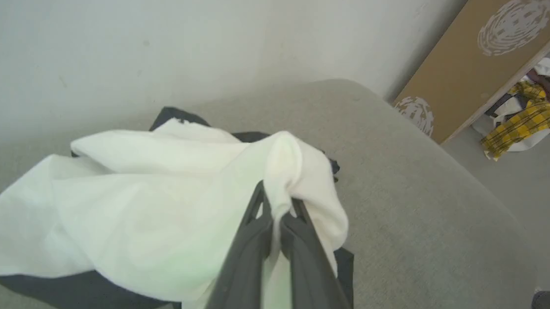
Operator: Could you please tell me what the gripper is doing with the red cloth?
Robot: The cloth is white, not red; the gripper is at a raised fold of it.
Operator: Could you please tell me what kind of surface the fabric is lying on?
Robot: A plain grey surface.
Operator: What's the camera's distance to the brown board at (489, 53)? Report lengths in centimeters. Just the number.
Robot: 68.7
Operator: Point (165, 243) — depth? Report lengths in centimeters. Just the number.
Robot: 16.1
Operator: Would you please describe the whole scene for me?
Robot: A dark gripper is at a raised fold of white fabric, which lies over some black material on a grey surface. A pale wall is behind it. At the right is brown cardboard with round printed patterns, beside a pile of fabric that includes a yellow and black checked piece.
